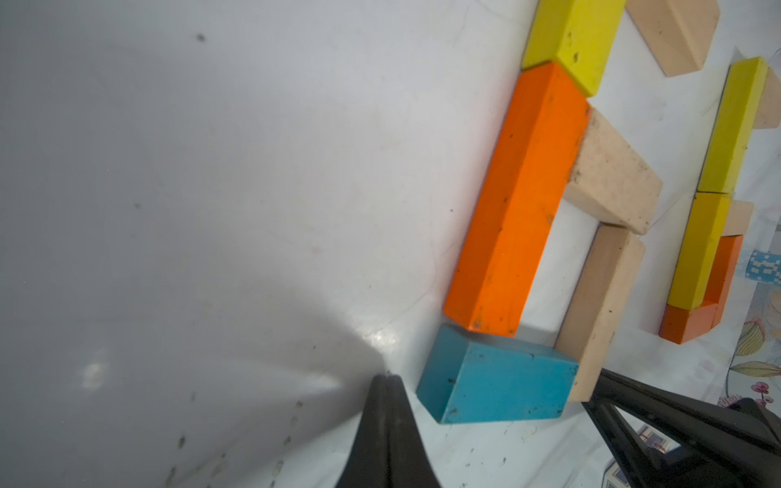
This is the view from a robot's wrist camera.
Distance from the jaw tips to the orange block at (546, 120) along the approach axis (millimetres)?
35 millimetres
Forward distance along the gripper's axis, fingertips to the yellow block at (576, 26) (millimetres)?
46 millimetres
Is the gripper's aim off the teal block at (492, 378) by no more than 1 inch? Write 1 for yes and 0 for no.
0
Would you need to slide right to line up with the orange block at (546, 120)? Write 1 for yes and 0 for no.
1
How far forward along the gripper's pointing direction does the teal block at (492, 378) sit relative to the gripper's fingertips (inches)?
0.3 inches
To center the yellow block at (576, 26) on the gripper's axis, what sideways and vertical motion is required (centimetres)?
Right 6.1 centimetres, up 10.5 centimetres
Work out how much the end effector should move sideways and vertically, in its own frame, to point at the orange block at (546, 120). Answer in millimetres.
Right 53 millimetres, up 79 millimetres
